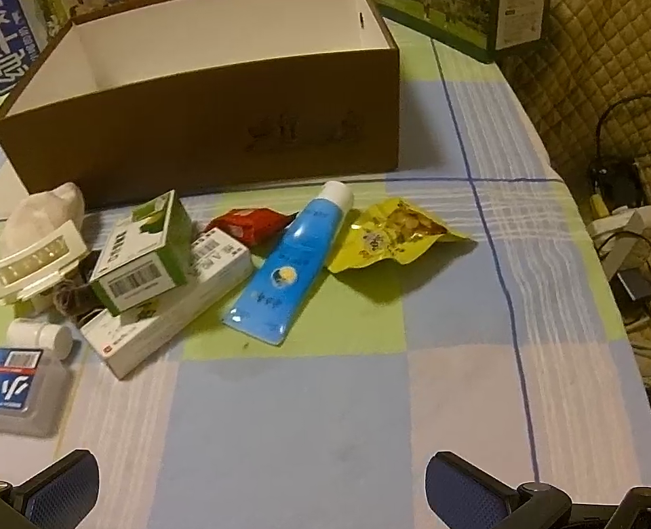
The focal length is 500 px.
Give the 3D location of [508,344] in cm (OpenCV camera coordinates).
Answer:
(12.1, 4.9, 31.8)

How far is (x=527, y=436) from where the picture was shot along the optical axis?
0.893ft

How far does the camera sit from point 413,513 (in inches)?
9.74

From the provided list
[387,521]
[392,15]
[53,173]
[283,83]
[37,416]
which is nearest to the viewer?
[387,521]

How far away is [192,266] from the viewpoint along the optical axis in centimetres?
34.6

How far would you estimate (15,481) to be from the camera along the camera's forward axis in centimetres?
26.5

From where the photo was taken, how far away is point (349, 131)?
15.94 inches

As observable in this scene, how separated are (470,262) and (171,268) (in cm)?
21.2

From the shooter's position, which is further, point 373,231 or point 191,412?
point 373,231

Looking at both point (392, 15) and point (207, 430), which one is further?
point (392, 15)

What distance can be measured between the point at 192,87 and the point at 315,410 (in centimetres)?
24.9

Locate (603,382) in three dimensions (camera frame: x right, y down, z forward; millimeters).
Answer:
(185, 70, 292)

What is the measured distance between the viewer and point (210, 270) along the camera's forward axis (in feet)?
1.123

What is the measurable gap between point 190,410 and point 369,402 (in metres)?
0.111

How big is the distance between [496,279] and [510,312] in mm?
31

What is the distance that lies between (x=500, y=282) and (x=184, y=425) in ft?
0.783

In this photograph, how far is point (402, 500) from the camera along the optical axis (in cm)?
25.3

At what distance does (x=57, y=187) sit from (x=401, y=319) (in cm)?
32.3

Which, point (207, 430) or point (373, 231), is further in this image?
point (373, 231)

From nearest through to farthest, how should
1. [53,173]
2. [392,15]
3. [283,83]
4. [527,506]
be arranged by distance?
[527,506], [283,83], [53,173], [392,15]

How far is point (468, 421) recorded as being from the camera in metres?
0.283

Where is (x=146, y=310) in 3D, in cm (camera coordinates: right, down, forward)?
(-11.8, 2.9, 32.1)

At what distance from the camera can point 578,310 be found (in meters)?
0.332
